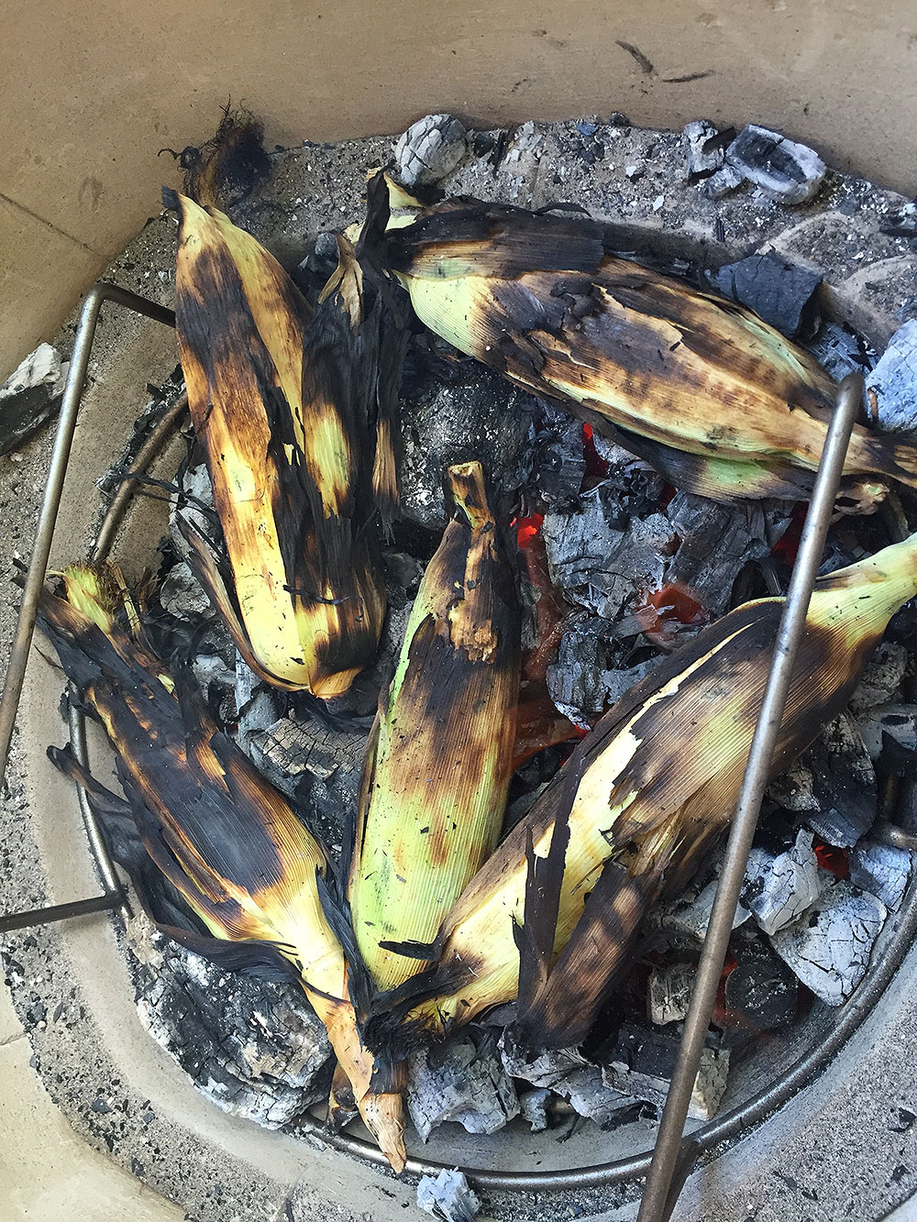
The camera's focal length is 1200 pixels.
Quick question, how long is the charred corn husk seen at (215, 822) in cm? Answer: 24.9 centimetres, roughly.
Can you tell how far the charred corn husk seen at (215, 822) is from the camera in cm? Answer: Maybe 43.4 centimetres.
